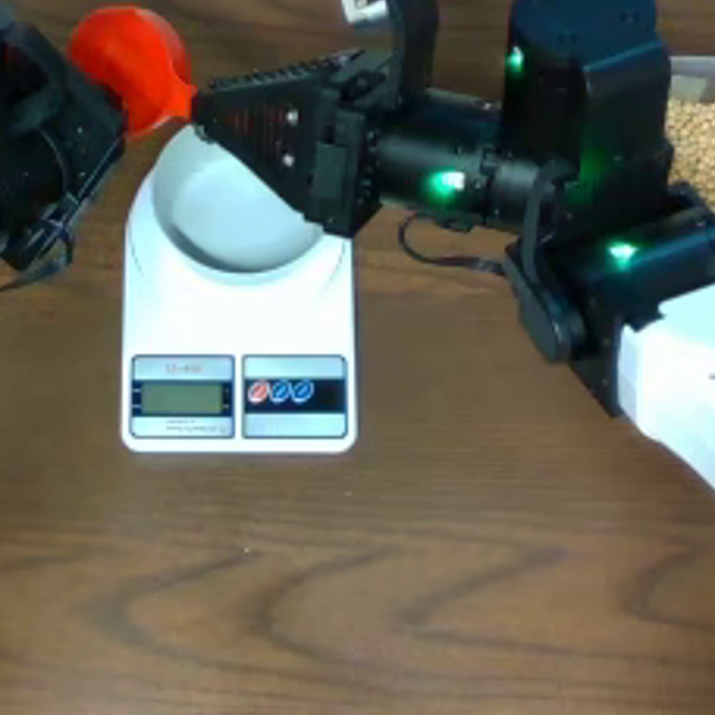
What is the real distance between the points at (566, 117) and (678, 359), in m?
0.111
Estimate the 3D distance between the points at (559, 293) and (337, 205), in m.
0.113
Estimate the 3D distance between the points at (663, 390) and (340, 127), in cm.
18.3
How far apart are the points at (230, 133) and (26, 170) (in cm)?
11.8
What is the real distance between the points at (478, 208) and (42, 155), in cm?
20.1
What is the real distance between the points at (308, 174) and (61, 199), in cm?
11.8
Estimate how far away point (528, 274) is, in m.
0.608
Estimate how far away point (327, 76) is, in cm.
65.9
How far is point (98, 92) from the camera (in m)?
0.742
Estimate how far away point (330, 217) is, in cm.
66.0
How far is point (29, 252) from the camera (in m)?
0.708
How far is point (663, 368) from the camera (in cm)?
55.3
